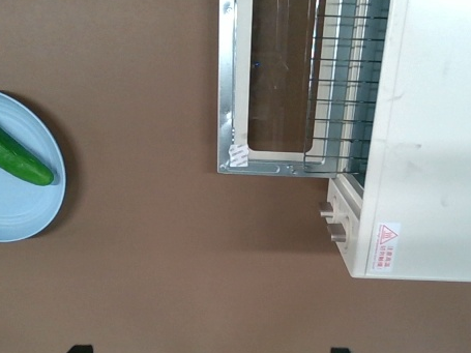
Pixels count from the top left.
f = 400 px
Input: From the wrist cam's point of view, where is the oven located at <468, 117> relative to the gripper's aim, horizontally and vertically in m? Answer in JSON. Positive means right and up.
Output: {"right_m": 0.208, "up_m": 0.110}
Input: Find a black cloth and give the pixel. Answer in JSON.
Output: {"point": null}
